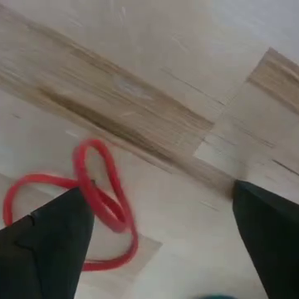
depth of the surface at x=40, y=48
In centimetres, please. ~8.0 cm
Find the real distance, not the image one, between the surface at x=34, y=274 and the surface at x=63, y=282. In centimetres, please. ~1.9 cm
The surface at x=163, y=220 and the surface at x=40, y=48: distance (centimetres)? ~7.7 cm
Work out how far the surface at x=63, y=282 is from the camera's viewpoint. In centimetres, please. ~7.4 cm
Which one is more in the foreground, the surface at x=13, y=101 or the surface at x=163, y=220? The surface at x=13, y=101
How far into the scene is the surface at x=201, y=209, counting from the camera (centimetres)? ~10.8 cm
